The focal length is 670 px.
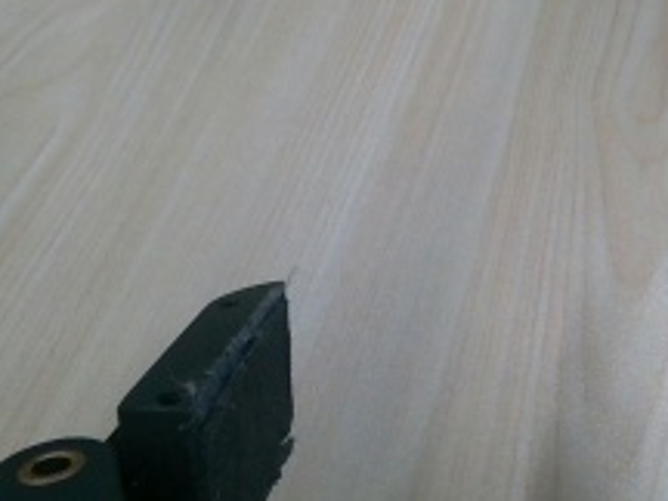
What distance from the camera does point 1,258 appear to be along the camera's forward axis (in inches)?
7.14

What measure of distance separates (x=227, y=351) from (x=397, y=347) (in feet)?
0.241

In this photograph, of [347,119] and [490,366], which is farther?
[347,119]

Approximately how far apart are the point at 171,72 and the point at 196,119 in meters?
0.022

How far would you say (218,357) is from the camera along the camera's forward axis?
0.080 meters

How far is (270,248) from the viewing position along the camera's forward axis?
0.557ft

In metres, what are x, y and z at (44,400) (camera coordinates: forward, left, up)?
(0.157, 0.063, -0.033)

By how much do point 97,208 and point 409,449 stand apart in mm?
104

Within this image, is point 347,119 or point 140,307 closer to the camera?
point 140,307

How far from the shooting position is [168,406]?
7.1 centimetres

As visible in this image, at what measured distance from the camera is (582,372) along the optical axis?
13.9 cm

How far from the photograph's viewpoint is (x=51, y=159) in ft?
0.649

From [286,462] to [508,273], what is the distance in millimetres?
66

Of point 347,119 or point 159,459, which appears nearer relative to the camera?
point 159,459

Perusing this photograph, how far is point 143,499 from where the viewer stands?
0.072m

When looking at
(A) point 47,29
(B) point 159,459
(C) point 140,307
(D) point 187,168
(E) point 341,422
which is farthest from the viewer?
(A) point 47,29

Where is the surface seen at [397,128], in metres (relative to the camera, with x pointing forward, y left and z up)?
(0.185, -0.018, 0.033)

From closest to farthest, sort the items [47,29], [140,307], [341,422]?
1. [341,422]
2. [140,307]
3. [47,29]

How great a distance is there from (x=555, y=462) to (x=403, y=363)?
0.039 metres

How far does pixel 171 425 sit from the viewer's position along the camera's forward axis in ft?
0.230

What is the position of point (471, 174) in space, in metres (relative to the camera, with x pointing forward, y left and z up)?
(0.172, -0.036, 0.020)

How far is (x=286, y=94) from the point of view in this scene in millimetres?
198

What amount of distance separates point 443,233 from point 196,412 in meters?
0.104
